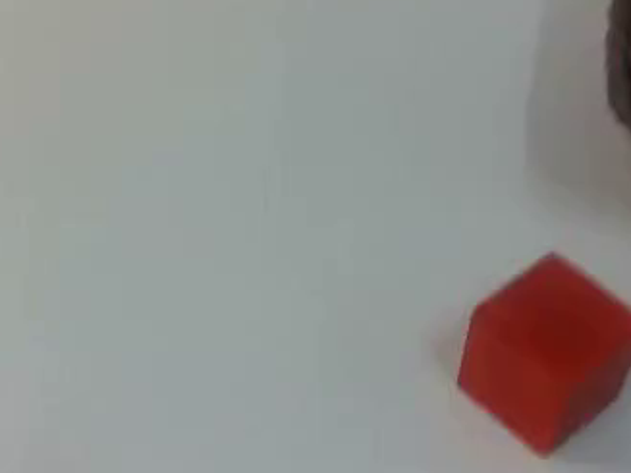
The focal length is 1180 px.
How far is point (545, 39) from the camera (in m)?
0.65
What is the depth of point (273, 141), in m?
0.60
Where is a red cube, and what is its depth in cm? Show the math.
Position in the image: (552, 352)
Endpoints: (492, 414), (601, 286)
Apparent size = √((601 − 492)² + (414 − 286)²) = 168 px
Real size ≈ 6.7 cm
Depth = focal length × real size / apparent size = 1180 × 6.7 / 168 = 47.1 cm
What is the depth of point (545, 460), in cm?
47.5
